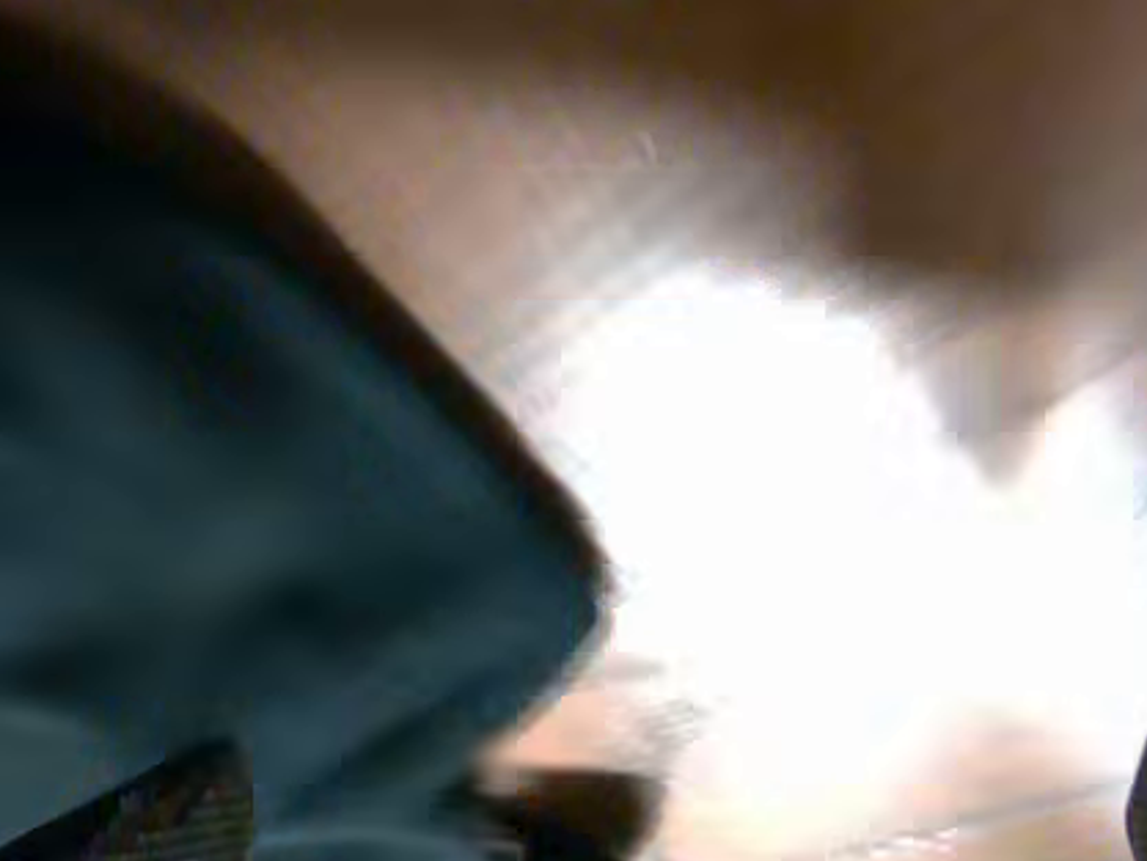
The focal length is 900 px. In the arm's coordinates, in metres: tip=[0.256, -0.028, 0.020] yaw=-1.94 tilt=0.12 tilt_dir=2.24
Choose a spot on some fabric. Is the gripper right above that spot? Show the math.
Fabric: at (177, 537)
Going straight down, the gripper lands at: (700, 611)
Offset right in the image: about -0.070 m
Offset up in the image: about 0.010 m
Image right, in the arm's axes = (cos(yaw), sin(yaw)) = (cos(-1.94), sin(-1.94)) = (-0.361, -0.933)
Image up, in the arm's axes = (-sin(yaw), cos(yaw)) = (0.933, -0.361)
Move = offset right * image right + offset up * image up = -0.070 * (-0.361, -0.933) + 0.010 * (0.933, -0.361) = (0.035, 0.062) m
Target = tip + move = (0.256, -0.028) + (0.035, 0.062) = (0.291, 0.034) m
Length of the move = sqrt(0.035^2 + 0.062^2) = 0.071 m
Lined up (within 0.02 m)? 0.071 >= 0.02, so no
